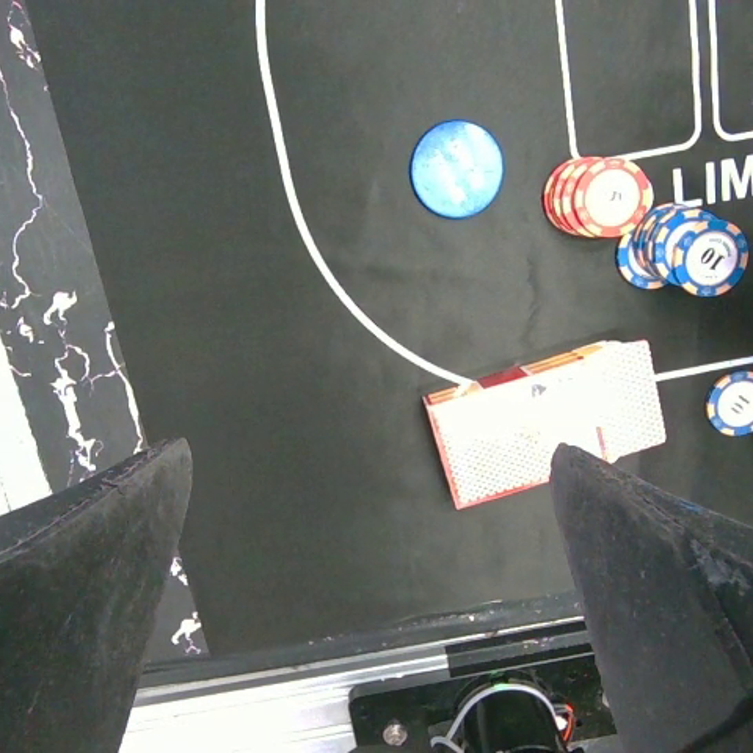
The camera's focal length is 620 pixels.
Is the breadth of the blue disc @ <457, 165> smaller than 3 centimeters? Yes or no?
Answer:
no
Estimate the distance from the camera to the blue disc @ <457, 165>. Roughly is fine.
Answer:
about 32 centimeters
